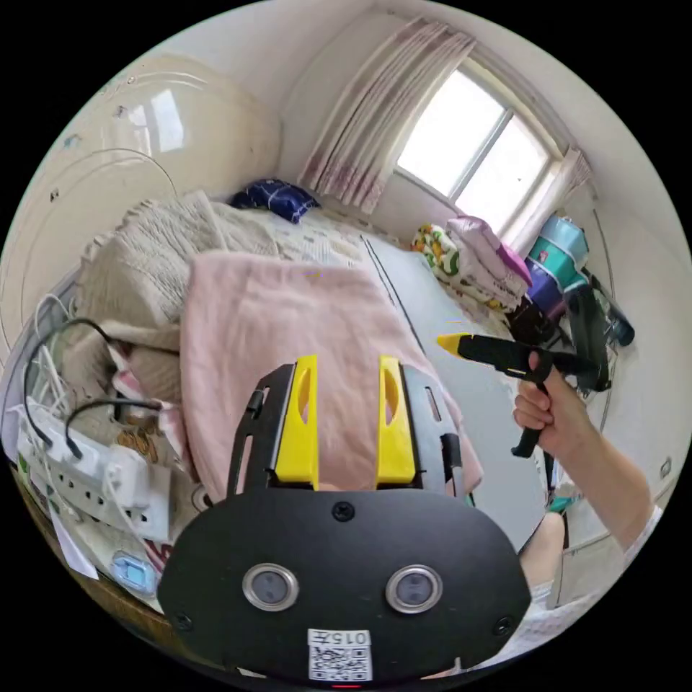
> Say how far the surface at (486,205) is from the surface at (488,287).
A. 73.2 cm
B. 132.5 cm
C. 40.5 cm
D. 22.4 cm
B.
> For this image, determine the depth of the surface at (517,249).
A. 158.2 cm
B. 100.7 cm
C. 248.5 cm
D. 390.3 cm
A.
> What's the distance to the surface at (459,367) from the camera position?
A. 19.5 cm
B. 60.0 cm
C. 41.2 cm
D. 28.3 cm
B.
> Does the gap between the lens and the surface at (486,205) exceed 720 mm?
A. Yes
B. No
A.
